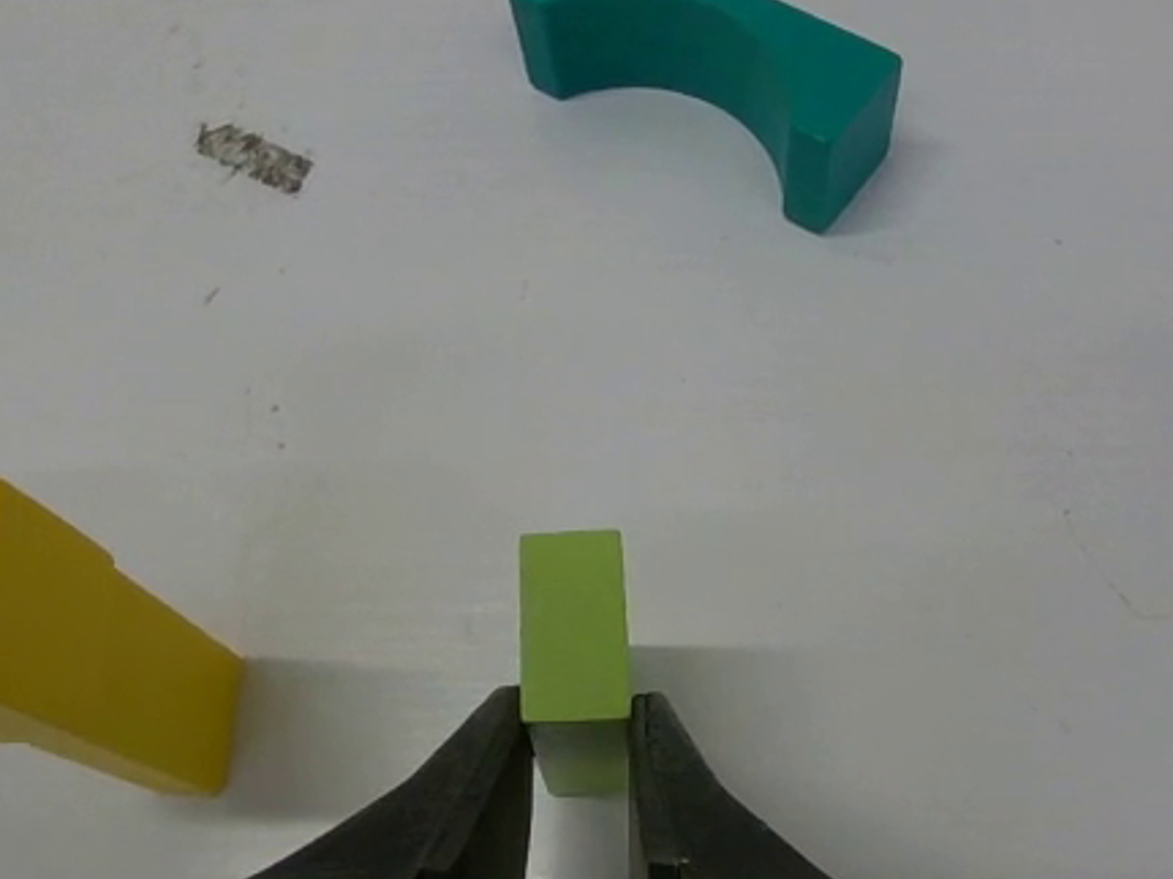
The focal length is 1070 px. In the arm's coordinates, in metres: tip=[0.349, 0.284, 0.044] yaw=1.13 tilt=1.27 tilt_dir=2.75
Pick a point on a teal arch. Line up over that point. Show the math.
Teal arch: at (616, 12)
Going straight down, the gripper lands at: (578, 719)
Error right in the picture ~ 0.005 m
Error up in the picture ~ 0.143 m
Picture right, in the arm's axes = (cos(yaw), sin(yaw)) = (cos(1.13), sin(1.13)) = (0.427, 0.904)
Picture up, in the arm's axes = (-sin(yaw), cos(yaw)) = (-0.904, 0.427)
Move = error right * picture right + error up * picture up = 0.005 * (0.427, 0.904) + 0.143 * (-0.904, 0.427) = (-0.127, 0.066) m
Target = tip + move = (0.349, 0.284) + (-0.127, 0.066) = (0.222, 0.350) m
Distance to move = sqrt((-0.127)**2 + 0.066**2) = 0.143 m
Already lined up (within 0.02 m)? 0.143 >= 0.02, so no
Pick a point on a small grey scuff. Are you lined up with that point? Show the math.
Small grey scuff: at (235, 148)
Going straight down, the gripper lands at: (578, 719)
Error right in the picture ~ -0.083 m
Error up in the picture ~ 0.137 m
Picture right, in the arm's axes = (cos(yaw), sin(yaw)) = (cos(1.13), sin(1.13)) = (0.427, 0.904)
Picture up, in the arm's axes = (-sin(yaw), cos(yaw)) = (-0.904, 0.427)
Move = error right * picture right + error up * picture up = -0.083 * (0.427, 0.904) + 0.137 * (-0.904, 0.427) = (-0.159, -0.017) m
Target = tip + move = (0.349, 0.284) + (-0.159, -0.017) = (0.190, 0.267) m
Distance to move = sqrt((-0.159)**2 + (-0.017)**2) = 0.160 m
Lined up (within 0.02 m)? 0.160 >= 0.02, so no
